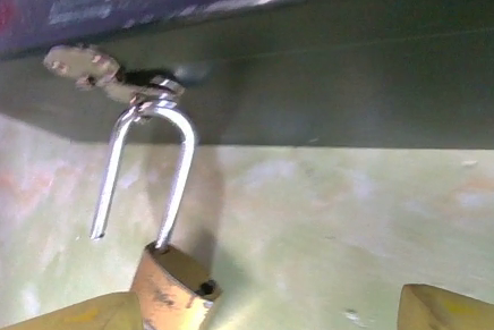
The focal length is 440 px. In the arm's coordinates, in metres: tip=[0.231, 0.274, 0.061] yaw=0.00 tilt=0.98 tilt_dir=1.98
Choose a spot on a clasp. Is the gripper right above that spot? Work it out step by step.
Clasp: pixel (90, 68)
Where the gripper would land: (354, 317)
Error right in the picture ≈ -0.031 m
Error up in the picture ≈ 0.055 m
Picture right, in the arm's axes = (cos(yaw), sin(yaw)) = (cos(0.00), sin(0.00)) = (1.000, 0.000)
Picture up, in the arm's axes = (-sin(yaw), cos(yaw)) = (0.000, 1.000)
Move = error right · picture right + error up · picture up = -0.031 · (1.000, 0.000) + 0.055 · (0.000, 1.000) = (-0.031, 0.055) m
Target = tip + move = (0.231, 0.274) + (-0.031, 0.055) = (0.200, 0.329) m
Length of the move = √((-0.031)² + 0.055²) = 0.063 m
Lined up (within 0.02 m)? 0.063 ≥ 0.02, so no
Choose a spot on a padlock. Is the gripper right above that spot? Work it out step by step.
Padlock: pixel (173, 295)
Where the gripper would land: (354, 317)
Error right in the picture ≈ -0.053 m
Error up in the picture ≈ 0.008 m
Picture right, in the arm's axes = (cos(yaw), sin(yaw)) = (cos(0.00), sin(0.00)) = (1.000, 0.000)
Picture up, in the arm's axes = (-sin(yaw), cos(yaw)) = (0.000, 1.000)
Move = error right · picture right + error up · picture up = -0.053 · (1.000, 0.000) + 0.008 · (0.000, 1.000) = (-0.053, 0.008) m
Target = tip + move = (0.231, 0.274) + (-0.053, 0.008) = (0.178, 0.282) m
Length of the move = √((-0.053)² + 0.008²) = 0.054 m
Lined up (within 0.02 m)? 0.054 ≥ 0.02, so no
